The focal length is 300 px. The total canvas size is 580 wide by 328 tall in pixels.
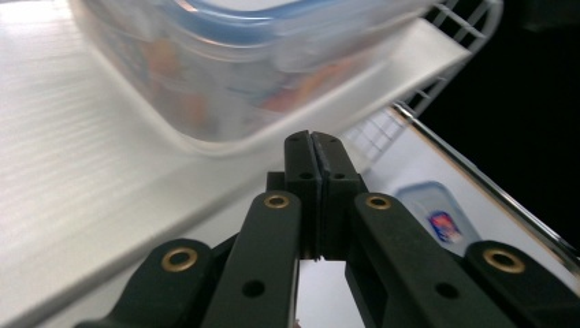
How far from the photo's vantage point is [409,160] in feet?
1.535

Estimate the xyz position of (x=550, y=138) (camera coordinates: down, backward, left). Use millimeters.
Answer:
(-44, -504, -446)

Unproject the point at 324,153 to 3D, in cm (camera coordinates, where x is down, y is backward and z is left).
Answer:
(-0.4, -10.0, -1.2)

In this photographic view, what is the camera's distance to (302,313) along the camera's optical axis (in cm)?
29.5

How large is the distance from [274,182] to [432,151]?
47.1cm

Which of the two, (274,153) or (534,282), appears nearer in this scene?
(534,282)

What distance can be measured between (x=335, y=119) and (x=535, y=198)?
23.75 inches

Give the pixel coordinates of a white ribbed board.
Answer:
(67, 137)

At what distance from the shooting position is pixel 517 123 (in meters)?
0.525

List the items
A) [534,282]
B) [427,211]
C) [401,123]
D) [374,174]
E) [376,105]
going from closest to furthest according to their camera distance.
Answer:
[534,282]
[376,105]
[427,211]
[374,174]
[401,123]

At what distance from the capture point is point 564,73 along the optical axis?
45.2cm

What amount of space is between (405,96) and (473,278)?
169 mm

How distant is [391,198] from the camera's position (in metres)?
0.080

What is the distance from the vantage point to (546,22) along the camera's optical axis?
208mm

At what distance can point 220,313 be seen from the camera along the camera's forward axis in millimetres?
47

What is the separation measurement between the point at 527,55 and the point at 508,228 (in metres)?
0.278

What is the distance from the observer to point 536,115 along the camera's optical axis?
1.640ft
